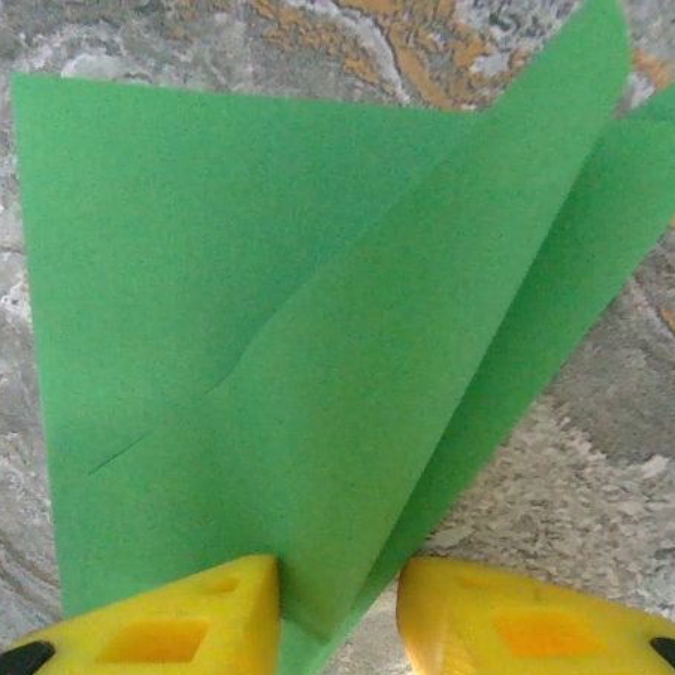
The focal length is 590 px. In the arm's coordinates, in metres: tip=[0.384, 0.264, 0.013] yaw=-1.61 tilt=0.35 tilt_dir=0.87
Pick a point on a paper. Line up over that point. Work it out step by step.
Paper: at (315, 329)
Where the gripper would land: (353, 579)
Gap right in the picture ≈ -0.004 m
Gap up in the picture ≈ 0.041 m
Picture right, in the arm's axes = (cos(yaw), sin(yaw)) = (cos(-1.61), sin(-1.61)) = (-0.039, -0.999)
Picture up, in the arm's axes = (-sin(yaw), cos(yaw)) = (0.999, -0.039)
Move = gap right × picture right + gap up × picture up = -0.004 × (-0.039, -0.999) + 0.041 × (0.999, -0.039) = (0.041, 0.002) m
New position = tip + move = (0.384, 0.264) + (0.041, 0.002) = (0.425, 0.266) m
Length of the move = √(0.041² + 0.002²) = 0.041 m
Lined up before moving (within 0.02 m)? 0.041 ≥ 0.02, so no
